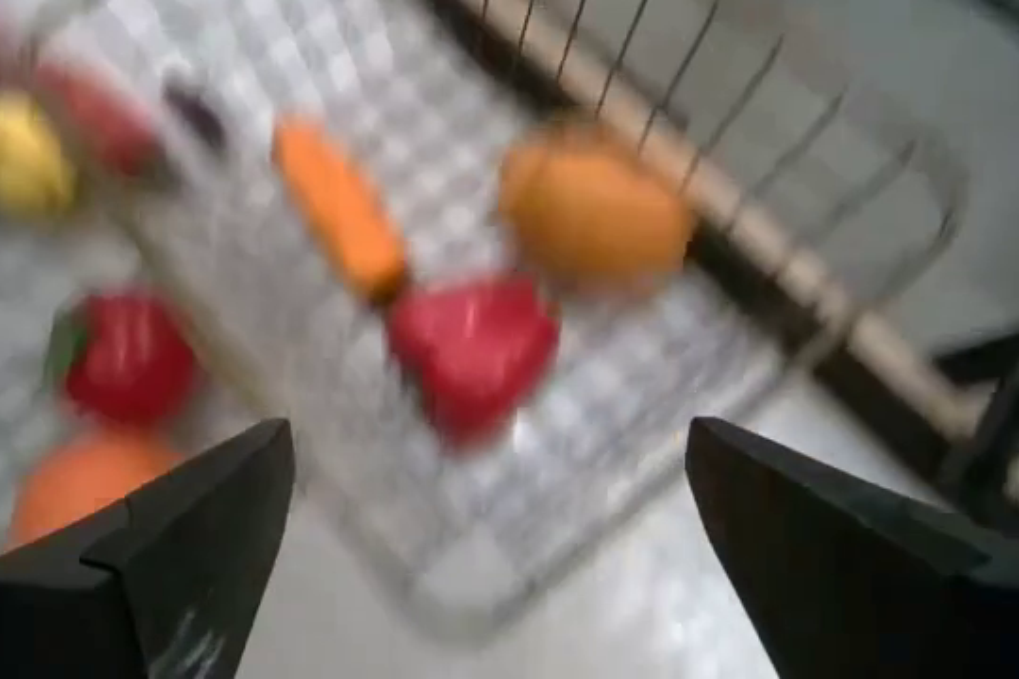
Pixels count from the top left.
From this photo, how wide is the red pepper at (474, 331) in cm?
6.6 cm
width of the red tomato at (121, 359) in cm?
5.5 cm
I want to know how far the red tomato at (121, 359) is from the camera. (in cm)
27.4 cm
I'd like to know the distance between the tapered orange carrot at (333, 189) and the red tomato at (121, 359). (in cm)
12.8 cm
